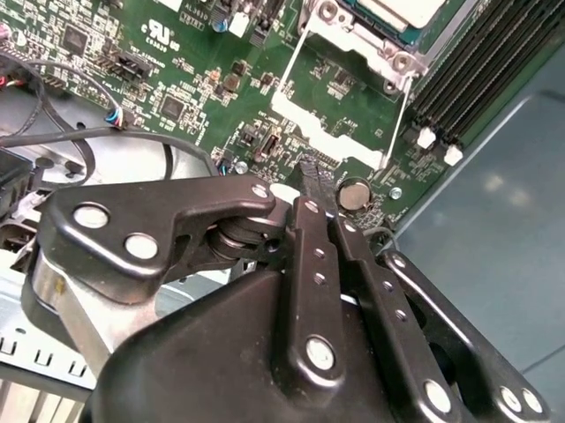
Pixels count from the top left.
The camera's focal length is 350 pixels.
* **point column 22, row 144–point column 397, row 193 distance (cm):** 22.4
* **sensor-to-point column 397, row 193 distance (cm):** 22.8
* **point column 18, row 72 to point column 79, row 100 straight line (cm):** 3.3
* **point column 22, row 144 depth (from camera) (cm):** 19.3
* **camera depth of point column 18, row 72 (cm):** 18.7
* **point column 99, row 218 depth (cm):** 7.0
